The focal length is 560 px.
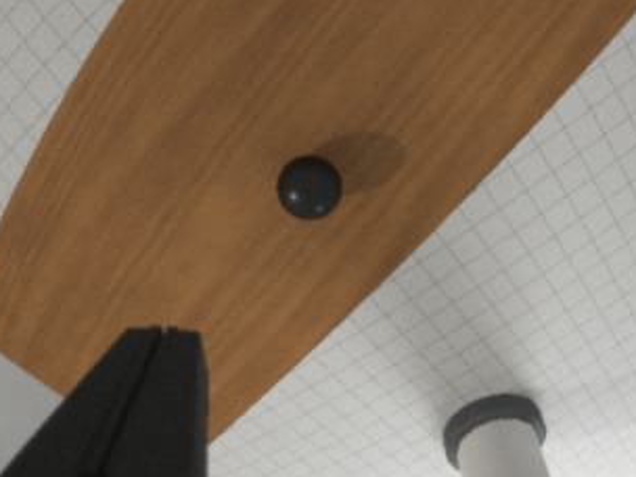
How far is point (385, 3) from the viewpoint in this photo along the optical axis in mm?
303

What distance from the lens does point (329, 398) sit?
0.445 meters

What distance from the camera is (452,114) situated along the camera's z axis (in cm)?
33.2

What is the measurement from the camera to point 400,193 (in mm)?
359

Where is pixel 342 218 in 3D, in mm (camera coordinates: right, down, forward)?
(16, -13, 368)

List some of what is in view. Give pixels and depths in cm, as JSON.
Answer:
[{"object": "ball", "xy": [308, 187], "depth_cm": 31.7}]

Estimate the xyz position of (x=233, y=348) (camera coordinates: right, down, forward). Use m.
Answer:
(-0.065, 0.084, 0.423)

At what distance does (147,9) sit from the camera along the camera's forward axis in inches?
12.12

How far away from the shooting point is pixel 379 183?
35.6 centimetres

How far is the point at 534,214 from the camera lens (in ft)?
1.190

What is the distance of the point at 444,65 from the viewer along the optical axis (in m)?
0.319
